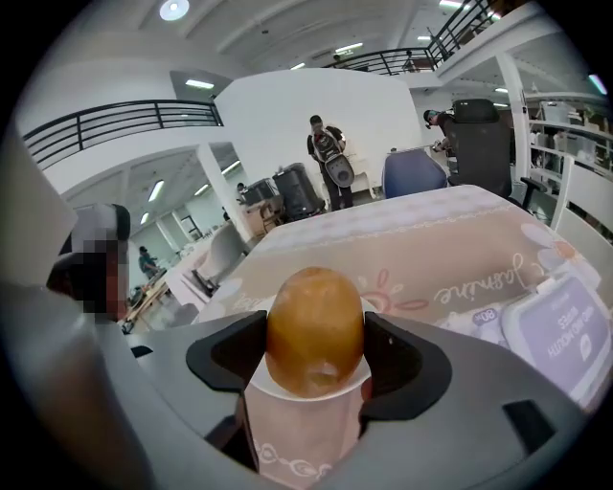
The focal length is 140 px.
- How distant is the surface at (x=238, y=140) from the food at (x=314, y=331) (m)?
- 3.86m.
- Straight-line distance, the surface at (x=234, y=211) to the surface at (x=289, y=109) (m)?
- 2.29m.
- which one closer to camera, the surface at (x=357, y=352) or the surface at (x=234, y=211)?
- The surface at (x=357, y=352).
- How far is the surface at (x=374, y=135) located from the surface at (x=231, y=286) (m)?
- 2.98m.
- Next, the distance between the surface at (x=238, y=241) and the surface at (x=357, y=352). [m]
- 1.17m.
